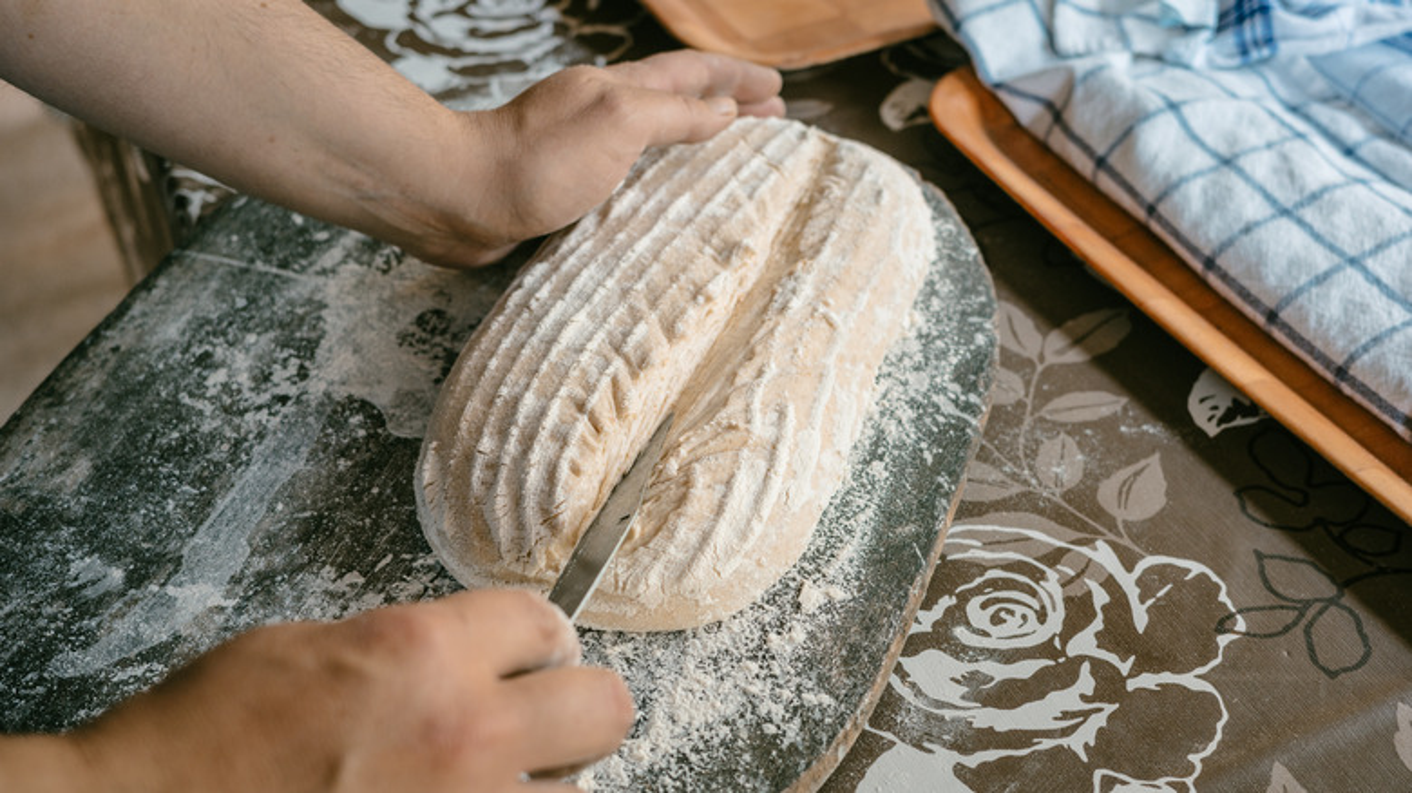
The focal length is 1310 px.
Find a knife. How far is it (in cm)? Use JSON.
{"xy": [607, 529], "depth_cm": 51.0}
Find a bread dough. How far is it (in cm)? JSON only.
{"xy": [699, 341], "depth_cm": 58.7}
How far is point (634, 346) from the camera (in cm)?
56.5
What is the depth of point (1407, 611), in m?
0.565
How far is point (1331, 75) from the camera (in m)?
0.724
